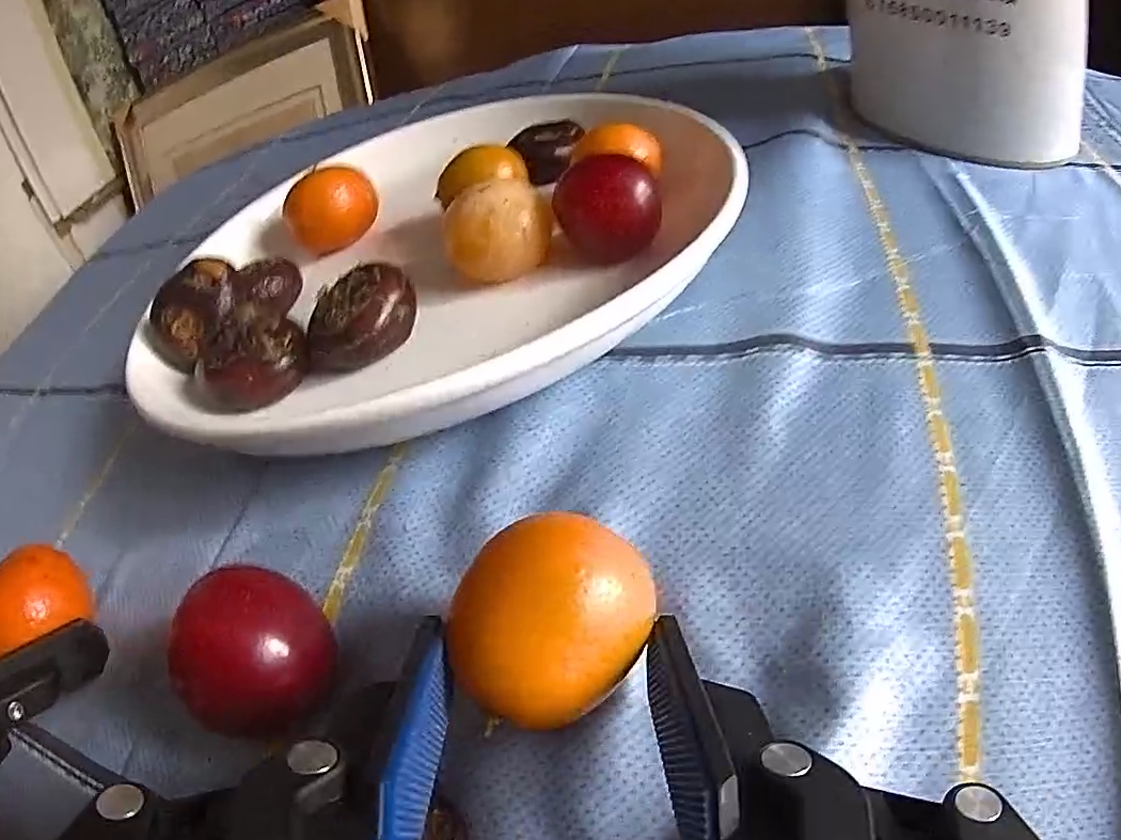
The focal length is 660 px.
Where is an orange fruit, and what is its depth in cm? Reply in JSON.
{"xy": [550, 616], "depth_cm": 10.7}
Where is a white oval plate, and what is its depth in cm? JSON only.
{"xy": [390, 403], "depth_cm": 15.3}
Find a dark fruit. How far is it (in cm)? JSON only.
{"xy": [361, 317], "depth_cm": 20.7}
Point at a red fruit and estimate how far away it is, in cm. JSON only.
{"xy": [248, 639], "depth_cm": 12.5}
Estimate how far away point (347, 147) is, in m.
0.447
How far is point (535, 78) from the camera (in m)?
0.448
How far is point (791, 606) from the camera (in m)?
0.136
